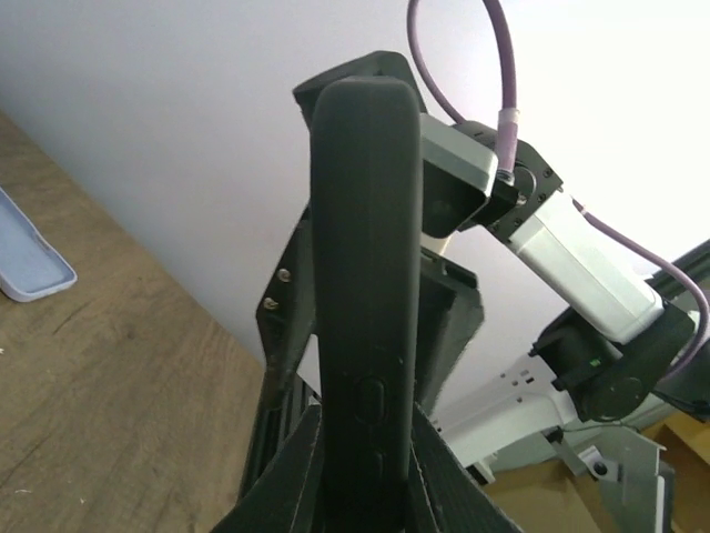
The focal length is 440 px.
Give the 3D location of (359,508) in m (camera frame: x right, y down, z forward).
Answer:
(0.000, 0.037, 0.067)

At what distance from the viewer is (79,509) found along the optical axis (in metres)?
0.32

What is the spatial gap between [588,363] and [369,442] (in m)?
0.41

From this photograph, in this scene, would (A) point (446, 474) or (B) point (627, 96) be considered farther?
(B) point (627, 96)

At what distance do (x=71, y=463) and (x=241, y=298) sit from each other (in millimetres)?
393

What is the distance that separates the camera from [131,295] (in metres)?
0.53

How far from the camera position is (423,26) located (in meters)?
0.59

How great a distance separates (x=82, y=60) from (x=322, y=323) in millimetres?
709

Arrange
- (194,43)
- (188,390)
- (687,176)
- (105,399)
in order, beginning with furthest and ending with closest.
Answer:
(687,176), (194,43), (188,390), (105,399)

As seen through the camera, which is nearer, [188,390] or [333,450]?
[333,450]

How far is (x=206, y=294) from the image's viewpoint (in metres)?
0.71

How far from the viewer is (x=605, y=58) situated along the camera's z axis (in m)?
0.62

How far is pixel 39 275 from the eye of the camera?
0.42 metres

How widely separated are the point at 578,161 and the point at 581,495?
3270 millimetres

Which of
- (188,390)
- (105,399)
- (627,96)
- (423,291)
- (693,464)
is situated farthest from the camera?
(693,464)

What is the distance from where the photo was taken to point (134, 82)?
0.60 m

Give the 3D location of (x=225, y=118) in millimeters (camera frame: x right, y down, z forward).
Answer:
(-193, -220, 626)

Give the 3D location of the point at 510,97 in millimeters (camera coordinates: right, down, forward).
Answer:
(75, -86, 215)

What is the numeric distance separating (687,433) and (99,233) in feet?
13.69

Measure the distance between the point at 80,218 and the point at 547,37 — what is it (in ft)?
2.20

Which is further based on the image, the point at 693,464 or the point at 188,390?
the point at 693,464

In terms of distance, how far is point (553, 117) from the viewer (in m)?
0.64

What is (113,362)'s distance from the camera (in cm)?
43.7
